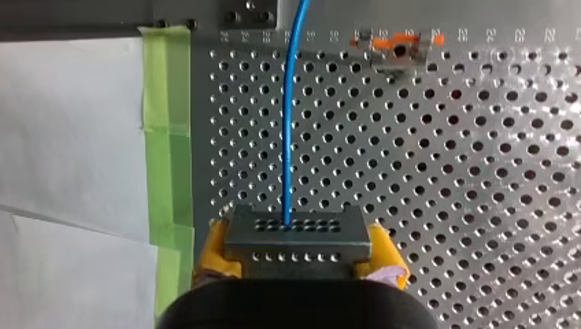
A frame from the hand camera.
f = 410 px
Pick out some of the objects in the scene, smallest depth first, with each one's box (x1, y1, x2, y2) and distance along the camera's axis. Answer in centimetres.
1. green tape: [140, 27, 193, 315], 38.9 cm
2. white paper sheet: [0, 38, 148, 241], 44.1 cm
3. white paper sheet: [0, 212, 158, 329], 49.0 cm

